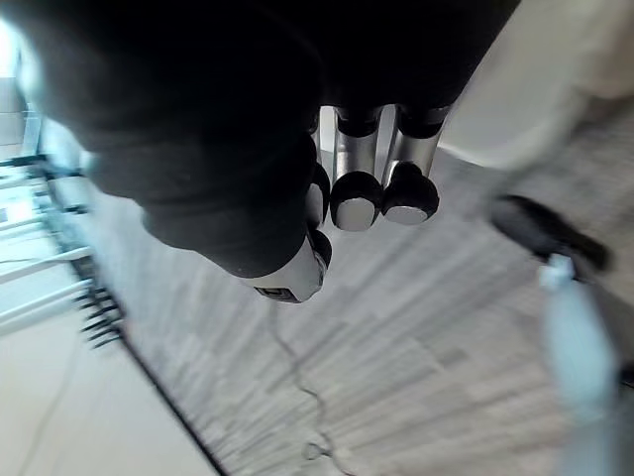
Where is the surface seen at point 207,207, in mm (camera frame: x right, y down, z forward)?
(-21, -8, 63)

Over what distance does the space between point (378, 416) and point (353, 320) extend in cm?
32.6

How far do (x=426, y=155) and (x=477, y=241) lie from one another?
467mm

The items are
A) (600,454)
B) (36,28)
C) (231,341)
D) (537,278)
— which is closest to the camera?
(36,28)

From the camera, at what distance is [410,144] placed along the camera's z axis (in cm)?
12.3

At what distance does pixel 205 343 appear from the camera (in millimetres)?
1178

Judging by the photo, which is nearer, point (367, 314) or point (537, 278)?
point (537, 278)

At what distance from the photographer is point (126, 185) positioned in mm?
58

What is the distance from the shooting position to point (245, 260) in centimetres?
8.2

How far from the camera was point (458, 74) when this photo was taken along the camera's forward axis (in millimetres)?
76

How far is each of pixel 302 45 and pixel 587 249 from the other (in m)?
0.57

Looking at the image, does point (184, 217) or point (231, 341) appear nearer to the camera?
point (184, 217)

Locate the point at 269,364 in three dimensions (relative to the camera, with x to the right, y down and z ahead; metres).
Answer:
(-0.129, 0.391, 1.003)

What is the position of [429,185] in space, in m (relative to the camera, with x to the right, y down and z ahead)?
(0.048, -0.024, 0.119)

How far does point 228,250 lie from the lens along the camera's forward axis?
77 millimetres

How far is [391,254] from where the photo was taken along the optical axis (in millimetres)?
619

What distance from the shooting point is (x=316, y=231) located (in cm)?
11.2

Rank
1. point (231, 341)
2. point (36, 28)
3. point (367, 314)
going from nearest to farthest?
point (36, 28), point (367, 314), point (231, 341)

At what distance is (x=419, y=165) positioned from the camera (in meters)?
0.13

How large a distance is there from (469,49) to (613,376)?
33.4cm

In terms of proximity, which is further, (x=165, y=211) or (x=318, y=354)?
(x=318, y=354)

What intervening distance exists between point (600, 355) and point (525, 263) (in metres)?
0.25

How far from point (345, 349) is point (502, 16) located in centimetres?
81.4
